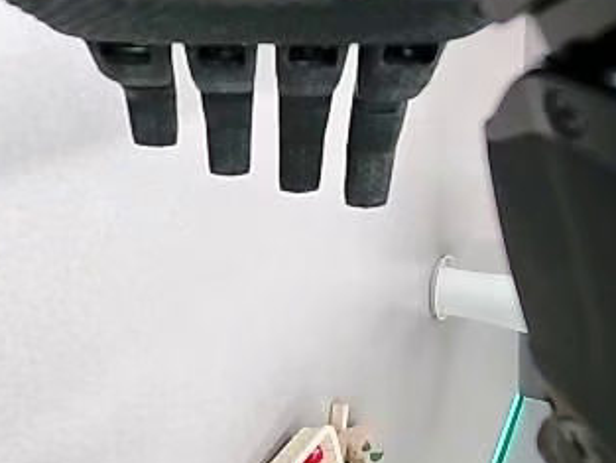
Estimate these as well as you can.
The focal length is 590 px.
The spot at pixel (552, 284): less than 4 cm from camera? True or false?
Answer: false
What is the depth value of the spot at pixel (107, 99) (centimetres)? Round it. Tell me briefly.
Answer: The range from the camera to the spot at pixel (107, 99) is 88 cm.
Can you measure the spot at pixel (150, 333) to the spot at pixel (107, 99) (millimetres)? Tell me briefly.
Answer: The spot at pixel (150, 333) and the spot at pixel (107, 99) are 395 mm apart.
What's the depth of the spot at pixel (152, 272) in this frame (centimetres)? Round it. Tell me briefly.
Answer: The spot at pixel (152, 272) is at a depth of 99 cm.
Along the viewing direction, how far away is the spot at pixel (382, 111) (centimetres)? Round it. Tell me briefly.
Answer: Measured from the camera, the spot at pixel (382, 111) is 14 cm away.
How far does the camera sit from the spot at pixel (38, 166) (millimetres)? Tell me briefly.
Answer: The z-distance from the camera to the spot at pixel (38, 166) is 786 mm.
